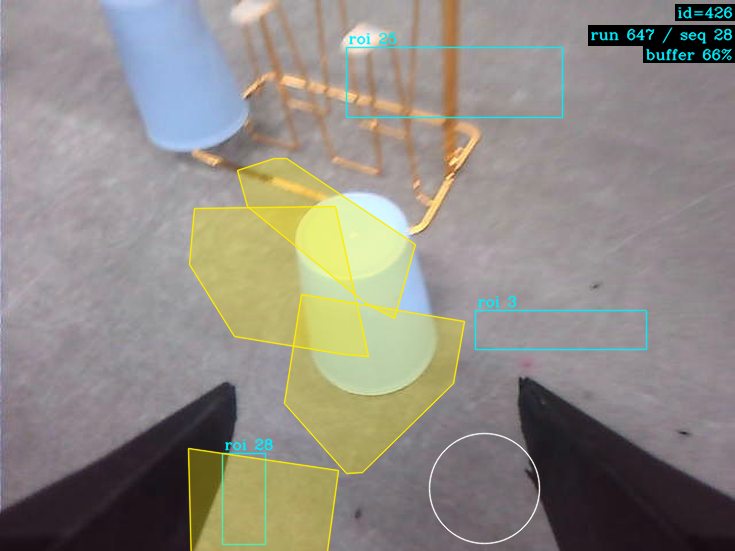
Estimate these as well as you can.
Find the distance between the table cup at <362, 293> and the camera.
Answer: 24.7 centimeters
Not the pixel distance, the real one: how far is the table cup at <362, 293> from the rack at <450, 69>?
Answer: 17.3 centimeters
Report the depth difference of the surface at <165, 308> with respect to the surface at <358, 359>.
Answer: 8.0 centimeters
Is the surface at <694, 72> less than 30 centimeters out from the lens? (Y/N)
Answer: N
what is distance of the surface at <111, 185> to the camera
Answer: 44.8 centimeters
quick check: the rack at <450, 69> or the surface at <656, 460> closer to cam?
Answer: the surface at <656, 460>
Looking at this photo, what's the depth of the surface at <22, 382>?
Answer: 34.5 centimeters
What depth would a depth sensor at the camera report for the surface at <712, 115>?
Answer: 43.1 centimeters
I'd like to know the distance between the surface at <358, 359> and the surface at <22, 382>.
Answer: 23.3 centimeters
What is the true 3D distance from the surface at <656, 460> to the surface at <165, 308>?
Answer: 34.3 centimeters
